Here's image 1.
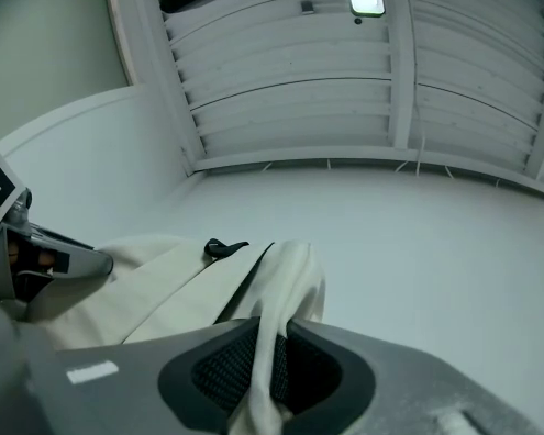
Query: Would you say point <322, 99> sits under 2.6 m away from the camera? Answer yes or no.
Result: yes
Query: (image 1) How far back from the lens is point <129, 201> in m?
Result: 1.012
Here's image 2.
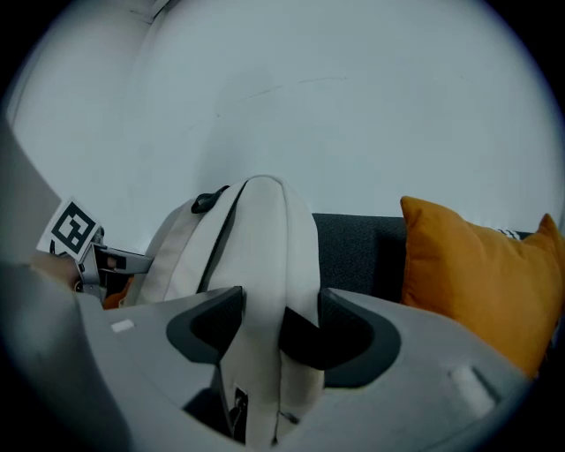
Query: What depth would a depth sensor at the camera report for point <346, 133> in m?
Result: 0.205
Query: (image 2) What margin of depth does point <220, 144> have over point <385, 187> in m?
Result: 0.097
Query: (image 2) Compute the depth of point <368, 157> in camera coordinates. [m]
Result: 0.205
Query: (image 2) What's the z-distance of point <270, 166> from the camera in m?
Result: 0.278
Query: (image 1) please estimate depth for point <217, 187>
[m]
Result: 1.409
